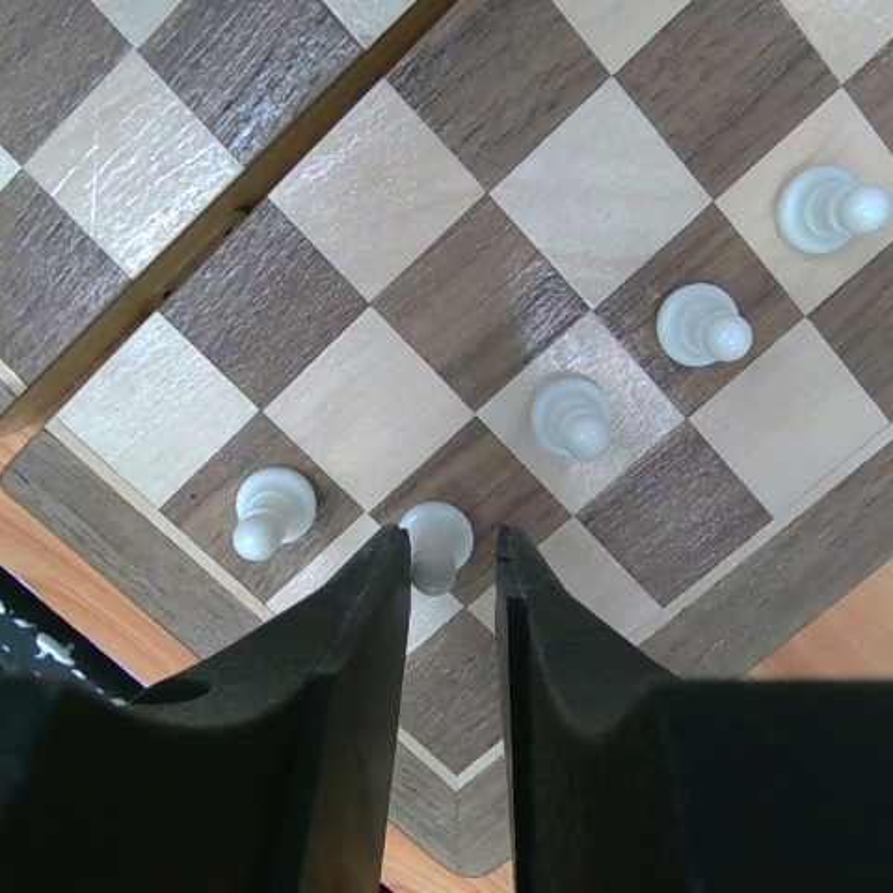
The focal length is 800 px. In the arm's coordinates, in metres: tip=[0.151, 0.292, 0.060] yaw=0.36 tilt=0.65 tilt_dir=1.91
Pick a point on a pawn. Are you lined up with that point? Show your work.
Pawn: pixel (274, 503)
Spot straight below the gripper: (453, 525)
Offset right in the image ≈ -0.034 m
Offset up in the image ≈ 0.006 m
Image right, in the arm's axes = (cos(yaw), sin(yaw)) = (cos(0.36), sin(0.36)) = (0.936, 0.352)
Image up, in the arm's axes = (-sin(yaw), cos(yaw)) = (-0.352, 0.936)
Move = offset right × image right + offset up × image up = -0.034 × (0.936, 0.352) + 0.006 × (-0.352, 0.936) = (-0.034, -0.006) m
Goal = tip + move = (0.151, 0.292) + (-0.034, -0.006) = (0.117, 0.286) m
Length of the move = √((-0.034)² + (-0.006)²) = 0.035 m
Lined up (within 0.02 m)? 0.035 ≥ 0.02, so no
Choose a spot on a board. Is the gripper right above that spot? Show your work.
Board: pixel (559, 162)
Spot straight below the gripper: (453, 525)
Offset right in the image ≈ 0.020 m
Offset up in the image ≈ 0.069 m
Image right, in the arm's axes = (cos(yaw), sin(yaw)) = (cos(0.36), sin(0.36)) = (0.936, 0.352)
Image up, in the arm's axes = (-sin(yaw), cos(yaw)) = (-0.352, 0.936)
Move = offset right × image right + offset up × image up = 0.020 × (0.936, 0.352) + 0.069 × (-0.352, 0.936) = (-0.006, 0.072) m
Goal = tip + move = (0.151, 0.292) + (-0.006, 0.072) = (0.145, 0.364) m
Length of the move = √((-0.006)² + 0.072²) = 0.072 m
Lined up (within 0.02 m)? 0.072 ≥ 0.02, so no
